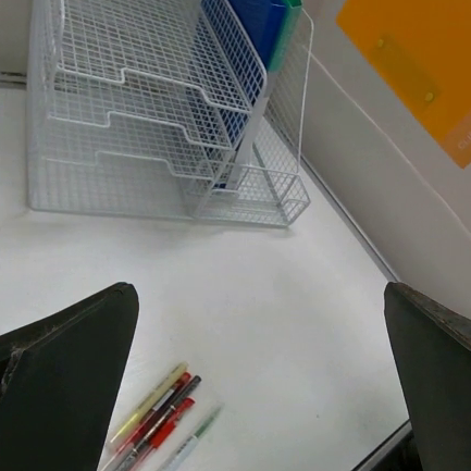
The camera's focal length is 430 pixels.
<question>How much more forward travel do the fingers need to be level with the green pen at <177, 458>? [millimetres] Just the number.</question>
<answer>19</answer>
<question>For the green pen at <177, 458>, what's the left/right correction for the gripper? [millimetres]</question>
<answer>left: 93</answer>
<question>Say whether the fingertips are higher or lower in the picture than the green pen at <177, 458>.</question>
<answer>higher</answer>
